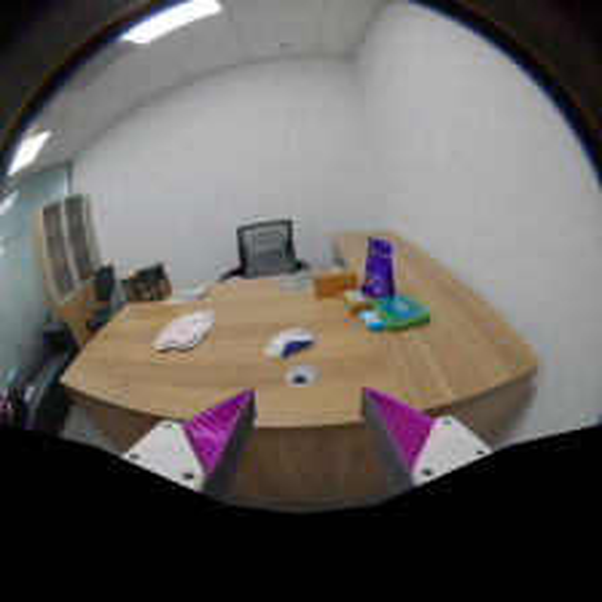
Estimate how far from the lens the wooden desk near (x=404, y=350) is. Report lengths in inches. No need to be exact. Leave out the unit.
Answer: 20
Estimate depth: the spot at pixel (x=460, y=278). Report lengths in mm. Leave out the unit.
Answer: 827
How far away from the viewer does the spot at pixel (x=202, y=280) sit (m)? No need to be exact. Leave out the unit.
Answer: 2.22
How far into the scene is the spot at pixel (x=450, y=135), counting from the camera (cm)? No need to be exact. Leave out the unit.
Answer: 61
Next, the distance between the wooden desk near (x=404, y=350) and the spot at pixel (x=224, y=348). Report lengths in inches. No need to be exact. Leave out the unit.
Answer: 18
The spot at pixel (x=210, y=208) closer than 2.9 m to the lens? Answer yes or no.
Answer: yes
